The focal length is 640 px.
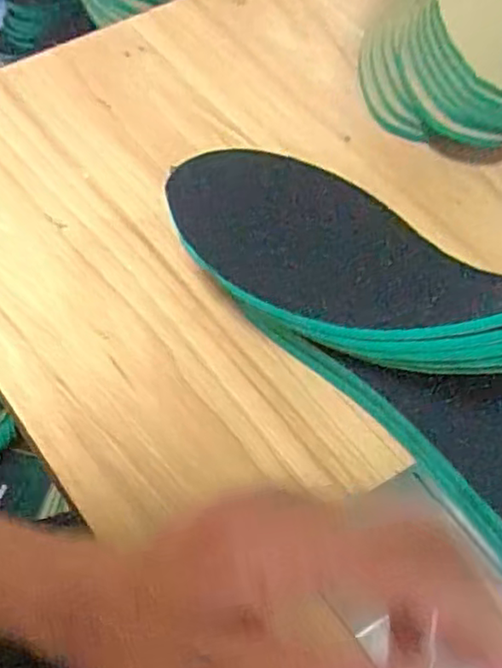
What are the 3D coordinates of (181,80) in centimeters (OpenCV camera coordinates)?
(-5.0, -16.6, 46.5)

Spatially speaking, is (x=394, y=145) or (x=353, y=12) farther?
(x=353, y=12)

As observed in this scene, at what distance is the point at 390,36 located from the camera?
0.49 meters

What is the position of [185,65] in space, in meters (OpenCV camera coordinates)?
(-0.048, -0.179, 0.474)

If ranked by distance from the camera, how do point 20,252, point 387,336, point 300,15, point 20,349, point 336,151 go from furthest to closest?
point 300,15 > point 336,151 > point 20,252 > point 20,349 > point 387,336

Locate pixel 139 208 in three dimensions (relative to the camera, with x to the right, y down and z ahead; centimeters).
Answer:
(-6.7, -7.2, 38.9)

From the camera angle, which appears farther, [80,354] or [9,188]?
[9,188]

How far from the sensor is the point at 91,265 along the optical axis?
1.185 feet

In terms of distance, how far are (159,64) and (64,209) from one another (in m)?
0.15

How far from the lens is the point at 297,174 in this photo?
34.8cm

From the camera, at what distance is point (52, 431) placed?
30.4 centimetres

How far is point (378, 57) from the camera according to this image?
1.558 ft

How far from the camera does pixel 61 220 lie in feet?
1.25

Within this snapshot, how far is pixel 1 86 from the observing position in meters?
0.44

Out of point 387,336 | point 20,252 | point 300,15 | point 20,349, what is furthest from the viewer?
point 300,15

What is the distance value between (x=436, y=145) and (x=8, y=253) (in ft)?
0.88

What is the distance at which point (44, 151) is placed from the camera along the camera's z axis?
15.97 inches

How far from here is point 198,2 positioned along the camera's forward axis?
51.5cm

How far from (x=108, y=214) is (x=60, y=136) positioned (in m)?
0.07

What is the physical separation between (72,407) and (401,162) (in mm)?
261

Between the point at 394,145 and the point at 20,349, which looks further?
the point at 394,145

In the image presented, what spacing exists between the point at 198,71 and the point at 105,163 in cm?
11.1

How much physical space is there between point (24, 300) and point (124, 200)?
90 mm
